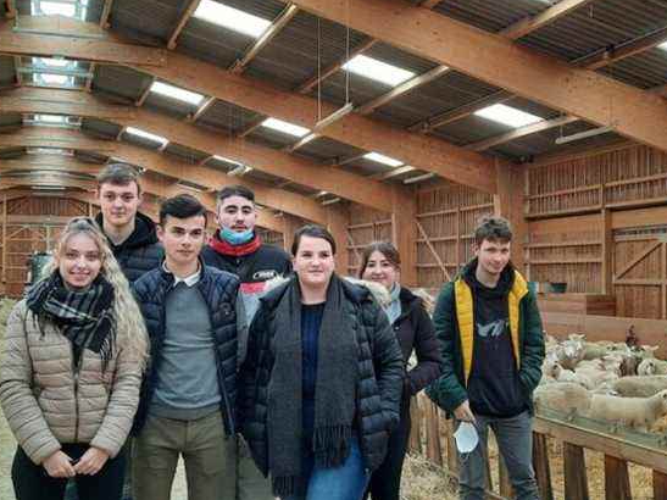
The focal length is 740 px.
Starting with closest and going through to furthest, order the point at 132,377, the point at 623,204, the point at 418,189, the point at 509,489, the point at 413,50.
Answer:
the point at 132,377 < the point at 509,489 < the point at 413,50 < the point at 623,204 < the point at 418,189

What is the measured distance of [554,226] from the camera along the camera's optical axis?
1462 centimetres

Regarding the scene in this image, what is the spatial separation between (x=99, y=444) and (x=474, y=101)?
34.8 ft

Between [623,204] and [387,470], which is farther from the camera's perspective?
[623,204]

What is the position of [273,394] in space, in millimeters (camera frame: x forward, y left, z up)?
(2628, 211, -511)

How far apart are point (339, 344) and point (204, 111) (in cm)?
1447

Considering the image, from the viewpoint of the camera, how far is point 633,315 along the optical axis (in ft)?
41.0

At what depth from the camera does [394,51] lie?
10.8m

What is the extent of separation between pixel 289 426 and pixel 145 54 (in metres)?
11.3

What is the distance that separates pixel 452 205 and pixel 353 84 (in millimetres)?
6244

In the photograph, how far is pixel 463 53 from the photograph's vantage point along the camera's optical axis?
958 centimetres

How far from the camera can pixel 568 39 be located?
9496 mm

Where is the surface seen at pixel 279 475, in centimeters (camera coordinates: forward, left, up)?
(261, 19, -79)

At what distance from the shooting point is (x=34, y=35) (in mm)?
12099

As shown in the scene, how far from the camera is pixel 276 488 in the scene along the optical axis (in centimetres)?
262

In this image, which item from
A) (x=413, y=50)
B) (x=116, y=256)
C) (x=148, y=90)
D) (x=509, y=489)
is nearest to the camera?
(x=116, y=256)

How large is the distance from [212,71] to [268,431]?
11414mm

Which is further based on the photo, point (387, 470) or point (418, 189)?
point (418, 189)

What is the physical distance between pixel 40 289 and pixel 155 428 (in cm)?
68

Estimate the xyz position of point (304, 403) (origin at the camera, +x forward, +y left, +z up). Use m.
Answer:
(2.66, 0.10, -0.55)

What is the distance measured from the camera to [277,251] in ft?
12.1

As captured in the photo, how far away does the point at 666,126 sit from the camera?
10449mm

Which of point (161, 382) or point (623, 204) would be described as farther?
point (623, 204)
